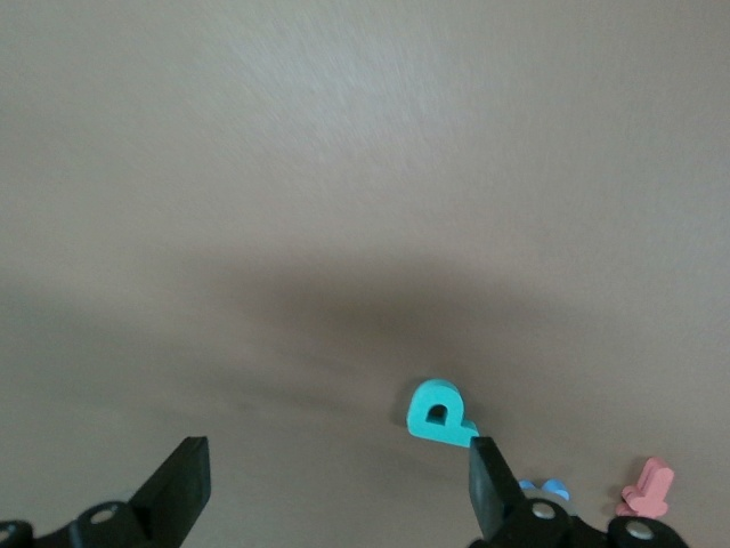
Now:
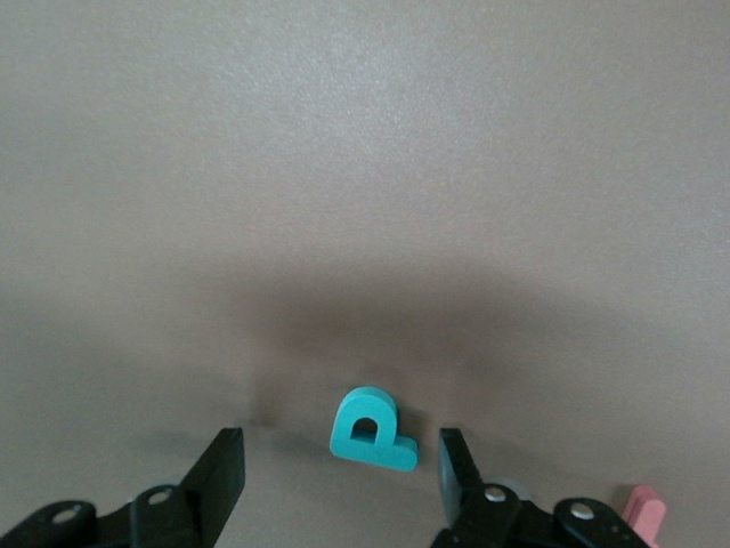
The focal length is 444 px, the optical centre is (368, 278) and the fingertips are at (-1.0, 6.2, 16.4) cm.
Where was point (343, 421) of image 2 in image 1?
[419, 407]
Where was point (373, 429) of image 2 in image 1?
[443, 414]
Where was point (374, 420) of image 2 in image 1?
[445, 406]
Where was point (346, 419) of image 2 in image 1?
[421, 405]
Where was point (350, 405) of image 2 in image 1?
[424, 394]
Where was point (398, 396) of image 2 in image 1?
[463, 387]
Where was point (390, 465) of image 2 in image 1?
[459, 443]
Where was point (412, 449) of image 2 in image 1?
[475, 430]
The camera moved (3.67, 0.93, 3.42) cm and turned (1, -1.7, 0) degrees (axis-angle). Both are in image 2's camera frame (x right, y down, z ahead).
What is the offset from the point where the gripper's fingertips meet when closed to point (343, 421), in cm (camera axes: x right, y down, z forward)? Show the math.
In image 1: (419, 407)
Lens distortion: small
With the camera's turn undone = (419, 407) rotated by (-1, 1.7, 0) degrees = (433, 416)
Shift in x = 433 - 343 = 90 px
Pixels from centre = 433 - 368 = 65 px
Depth = (focal length × move right - pixels from centre × move ahead) / shift = (444 × 3.67 - 65 × 3.42) / 90 = (1629.48 - 222.3) / 90 = 1407.18 / 90 = 15.6 cm
Right of the camera = (x - centre x) × depth / focal length = (343 - 368) × 15.6 / 444 = -0.9 cm
Down from the camera = (y - centre y) × depth / focal length = (421 - 278) × 15.6 / 444 = 5.0 cm
Offset = (right, down, depth) - fingertips = (-0.9, 5.0, 15.6) - (-1.0, 6.2, 16.4) = (0.1, -1.2, -0.8) cm
Between the fingers? maybe
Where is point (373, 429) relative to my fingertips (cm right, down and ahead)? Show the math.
In image 1: (443, 414)
Lens distortion: small
With the camera's turn undone = (443, 414) rotated by (-1, 1.7, 0) degrees = (457, 423)
Shift in x = 457 - 373 = 84 px
Pixels from centre = 457 - 368 = 89 px
Depth = (focal length × move right - pixels from centre × move ahead) / shift = (444 × 3.67 - 89 × 3.42) / 84 = (1629.48 - 304.38) / 84 = 1325.1 / 84 = 15.8 cm
Right of the camera = (x - centre x) × depth / focal length = (373 - 368) × 15.8 / 444 = 0.2 cm
Down from the camera = (y - centre y) × depth / focal length = (429 - 278) × 15.8 / 444 = 5.4 cm
Offset = (right, down, depth) - fingertips = (0.2, 5.4, 15.8) - (-1.0, 6.2, 16.4) = (1.2, -0.8, -0.6) cm
Between the fingers? yes
